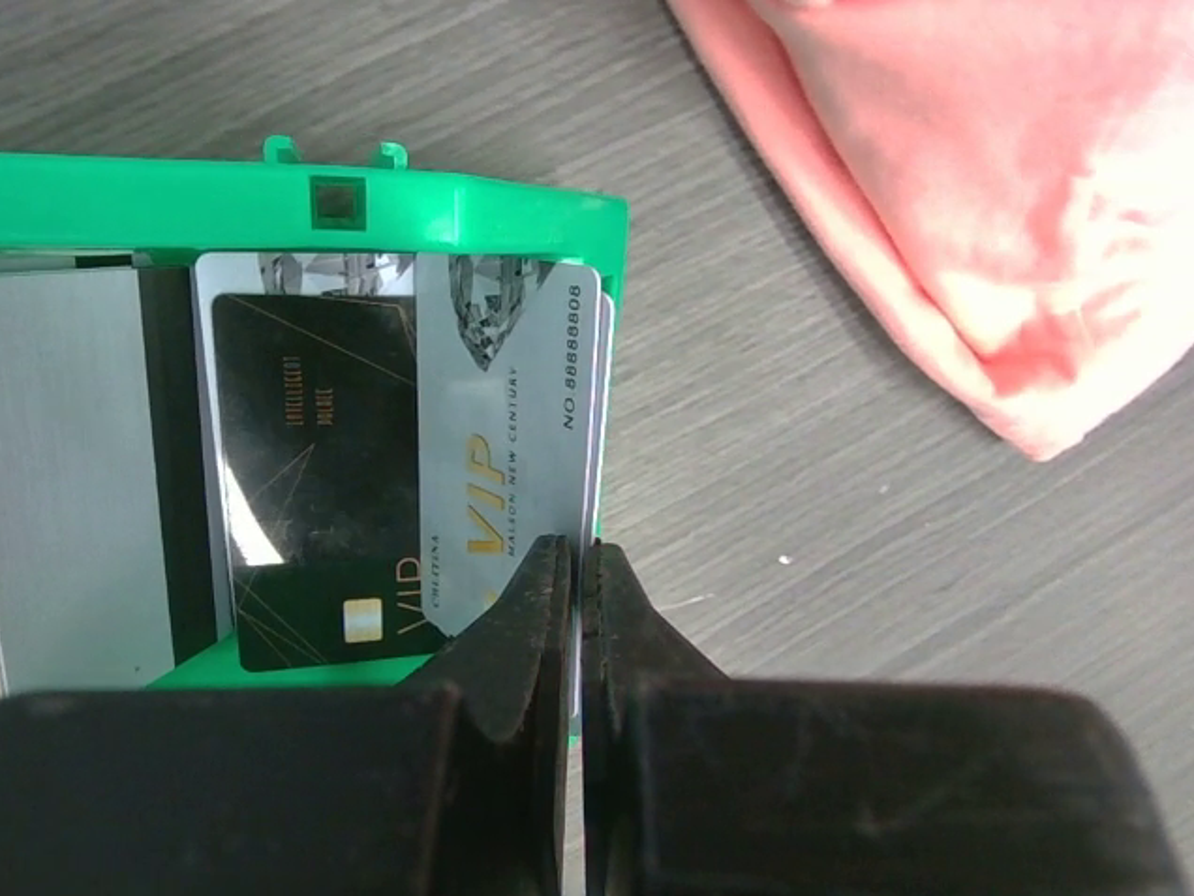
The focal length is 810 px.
Please tell me how long the black card @ (312, 352) is.
A: 258mm B: 470mm C: 142mm D: 78mm
-> D: 78mm
How much jaw opening does the black card @ (312, 352) require?
A: 18mm B: 9mm C: 39mm
-> C: 39mm
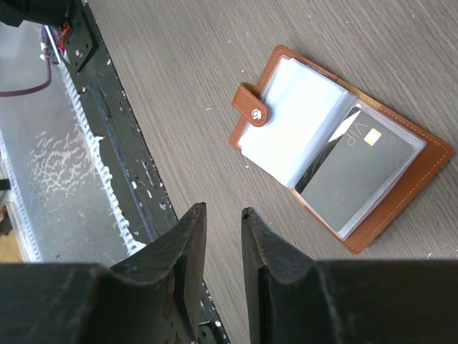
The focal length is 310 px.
Please tell me how long the grey credit card is.
A: 134mm B: 200mm C: 60mm D: 90mm
-> D: 90mm
How much jaw opening does the grey credit card require?
A: 10mm B: 18mm C: 57mm D: 32mm
-> C: 57mm
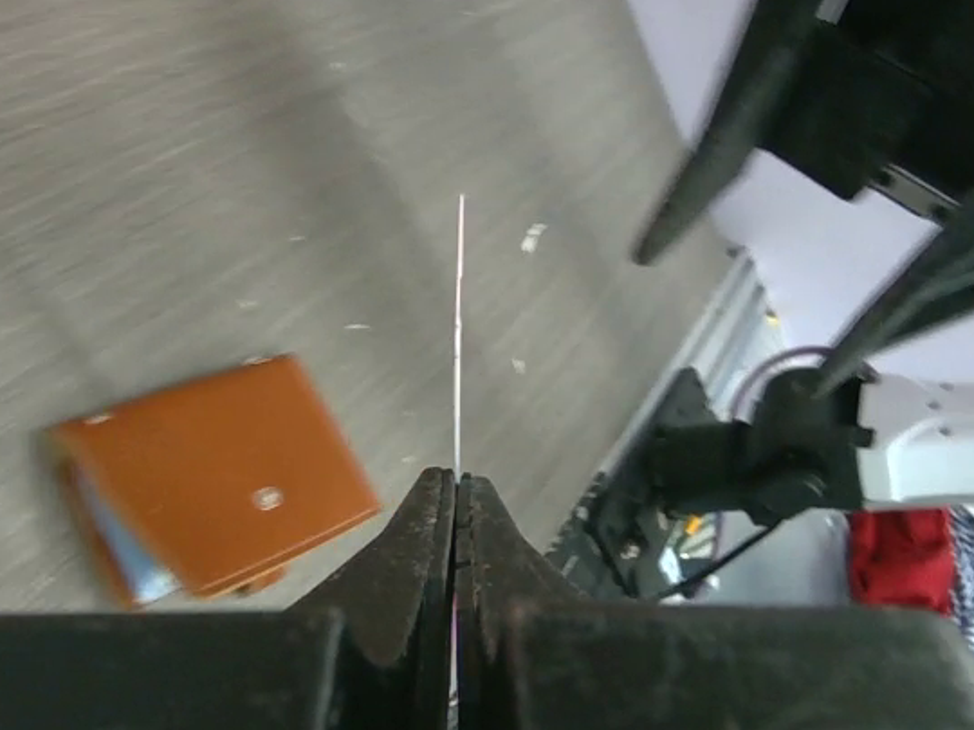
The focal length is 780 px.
How much jaw opening does the brown card holder require?
A: 152mm B: 103mm
-> B: 103mm
